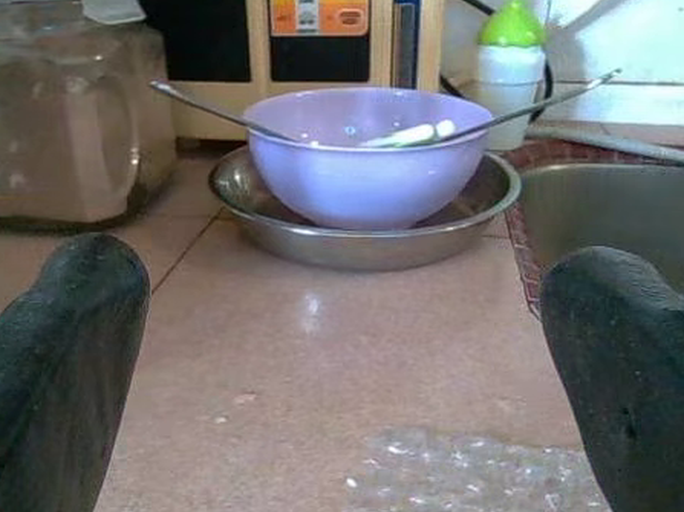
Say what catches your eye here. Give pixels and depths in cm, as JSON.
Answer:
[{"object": "metal plate", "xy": [368, 248], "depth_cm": 30.8}]

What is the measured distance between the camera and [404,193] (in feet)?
1.052

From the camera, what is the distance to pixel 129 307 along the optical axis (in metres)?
0.093

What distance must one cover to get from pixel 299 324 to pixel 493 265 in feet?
0.387

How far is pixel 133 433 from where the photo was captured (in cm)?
22.2

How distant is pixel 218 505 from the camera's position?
0.195 m

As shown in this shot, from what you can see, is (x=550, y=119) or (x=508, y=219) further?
(x=550, y=119)

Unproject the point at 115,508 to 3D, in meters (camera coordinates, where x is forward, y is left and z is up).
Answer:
(0.193, 0.072, -0.081)

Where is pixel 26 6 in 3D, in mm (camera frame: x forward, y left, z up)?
(312, 166, 132)

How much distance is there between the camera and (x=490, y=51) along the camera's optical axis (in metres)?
0.479

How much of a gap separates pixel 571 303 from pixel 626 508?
0.094ft

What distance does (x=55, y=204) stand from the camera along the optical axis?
355 millimetres

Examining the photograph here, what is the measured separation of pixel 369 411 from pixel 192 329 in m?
0.097

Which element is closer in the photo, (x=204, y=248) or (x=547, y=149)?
(x=204, y=248)

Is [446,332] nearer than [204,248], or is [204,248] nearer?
[446,332]

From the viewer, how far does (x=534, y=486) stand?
20.3 centimetres

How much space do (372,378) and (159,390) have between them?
0.281ft

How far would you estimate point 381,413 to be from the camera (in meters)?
0.233
